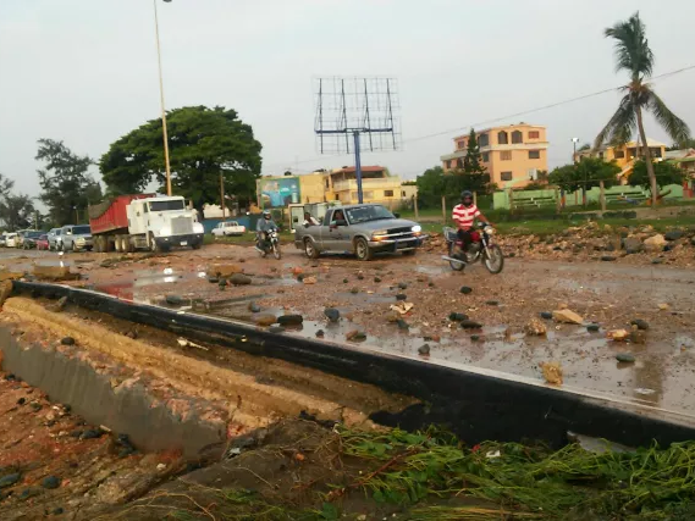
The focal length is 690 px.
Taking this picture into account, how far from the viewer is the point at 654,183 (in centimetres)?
3565

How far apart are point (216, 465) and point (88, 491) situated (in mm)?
2076

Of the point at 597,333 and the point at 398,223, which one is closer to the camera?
the point at 597,333

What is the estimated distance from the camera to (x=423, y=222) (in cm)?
3525

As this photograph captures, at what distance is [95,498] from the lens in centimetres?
546

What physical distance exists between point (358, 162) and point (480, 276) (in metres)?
29.4

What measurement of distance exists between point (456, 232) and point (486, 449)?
9942 mm

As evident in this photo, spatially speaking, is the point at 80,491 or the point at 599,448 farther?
the point at 80,491

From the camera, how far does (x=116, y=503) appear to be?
4.53 metres

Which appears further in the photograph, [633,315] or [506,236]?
[506,236]

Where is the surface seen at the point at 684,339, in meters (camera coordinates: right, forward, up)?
(3.35, 7.01, -0.79)

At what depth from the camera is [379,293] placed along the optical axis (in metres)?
11.8

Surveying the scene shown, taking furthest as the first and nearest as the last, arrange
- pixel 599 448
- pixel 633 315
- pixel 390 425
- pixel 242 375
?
1. pixel 633 315
2. pixel 242 375
3. pixel 390 425
4. pixel 599 448

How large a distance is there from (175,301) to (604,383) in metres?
8.03

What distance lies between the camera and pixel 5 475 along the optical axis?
6.48 m

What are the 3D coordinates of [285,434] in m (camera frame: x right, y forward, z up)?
(-0.43, 4.77, -1.21)

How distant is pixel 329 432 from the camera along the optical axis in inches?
184

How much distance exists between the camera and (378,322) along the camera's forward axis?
29.2 feet

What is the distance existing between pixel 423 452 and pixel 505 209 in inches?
1036

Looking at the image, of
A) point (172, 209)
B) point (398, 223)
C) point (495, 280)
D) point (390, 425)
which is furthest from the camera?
point (172, 209)

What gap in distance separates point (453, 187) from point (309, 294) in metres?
50.3

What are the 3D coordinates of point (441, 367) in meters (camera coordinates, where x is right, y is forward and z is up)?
(0.69, 5.12, -0.79)

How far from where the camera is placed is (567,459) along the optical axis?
12.8 ft
